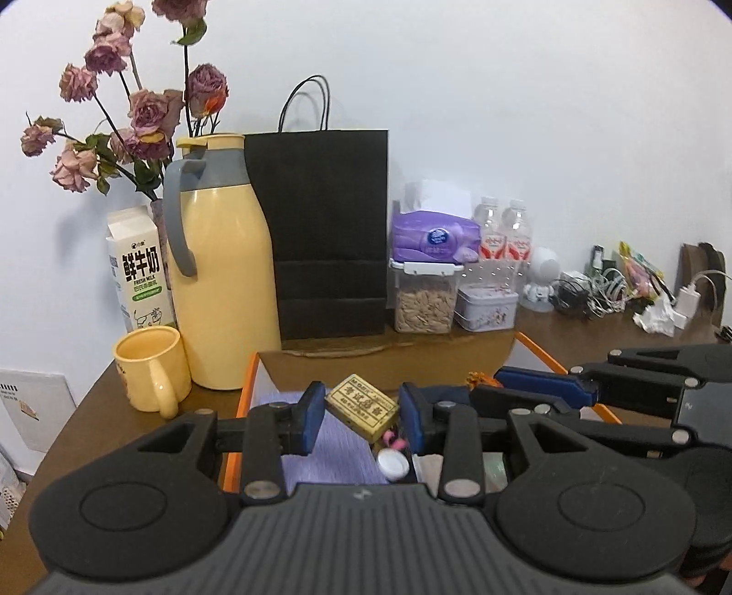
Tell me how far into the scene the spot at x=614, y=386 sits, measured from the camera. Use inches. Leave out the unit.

5.0

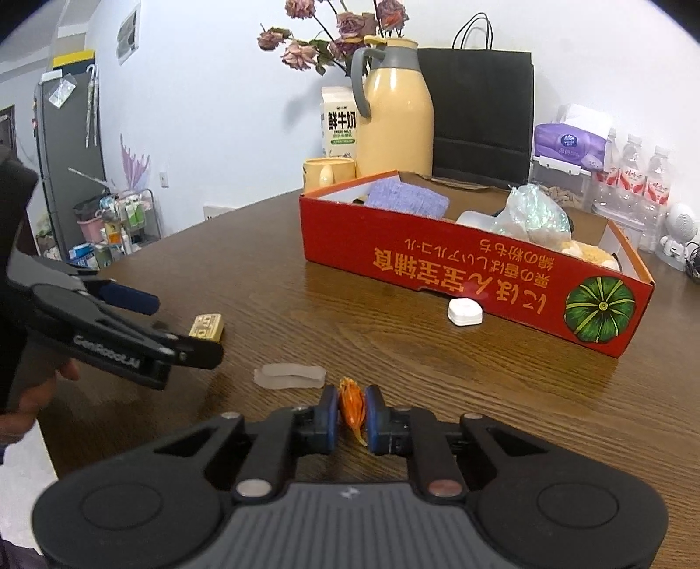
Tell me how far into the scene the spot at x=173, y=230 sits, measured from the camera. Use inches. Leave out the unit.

60.3

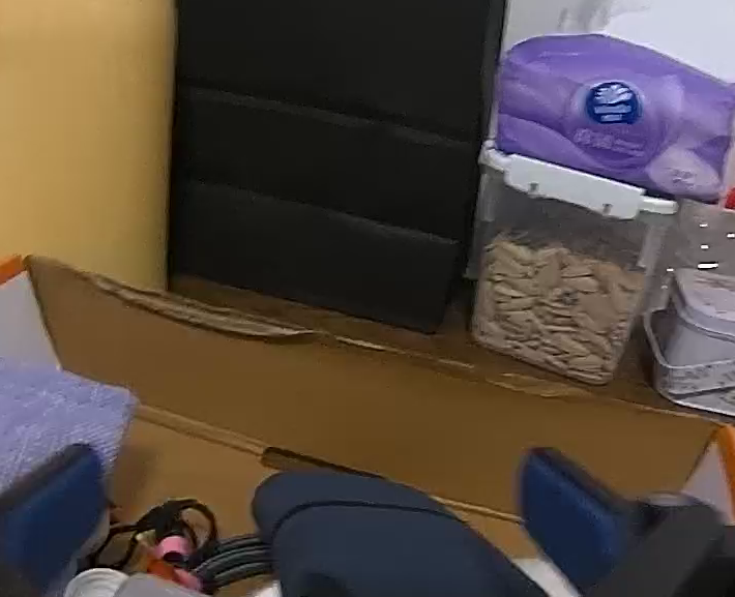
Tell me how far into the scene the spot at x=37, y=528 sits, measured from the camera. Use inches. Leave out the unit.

4.2

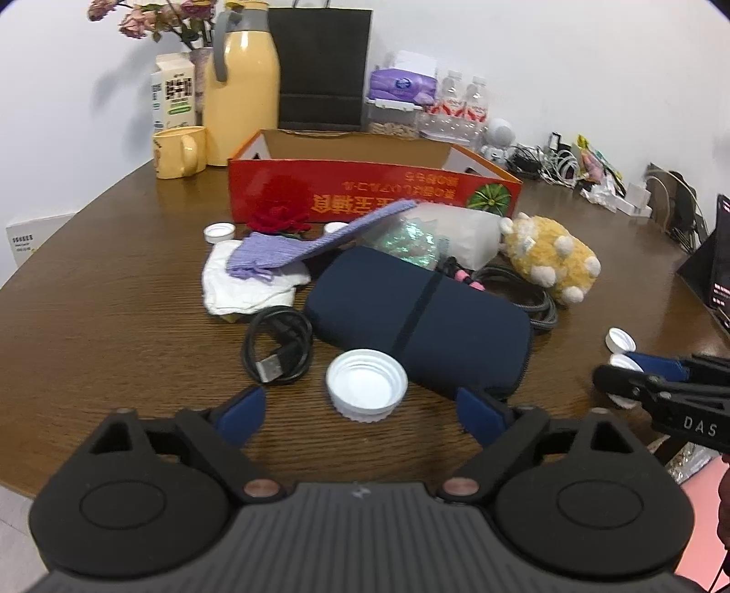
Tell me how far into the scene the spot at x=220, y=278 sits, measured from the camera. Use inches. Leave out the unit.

8.8

